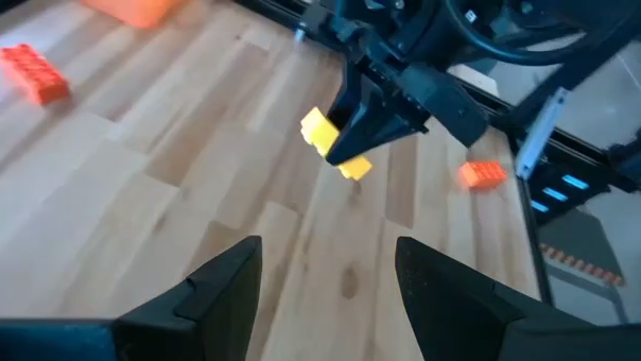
**Question:** For the red block seen at <31, 70>, the stationary target, which direction must the yellow block seen at <318, 131> be moved horizontally in the image?
**Answer:** left

**Question:** To get to the red block seen at <31, 70>, what vertical direction in the photo does the yellow block seen at <318, 131> need to move in?
**Answer:** up

**Question:** Would 7.3cm of travel straight ahead put the fingertips further forward than the yellow block seen at <318, 131>?
**Answer:** no

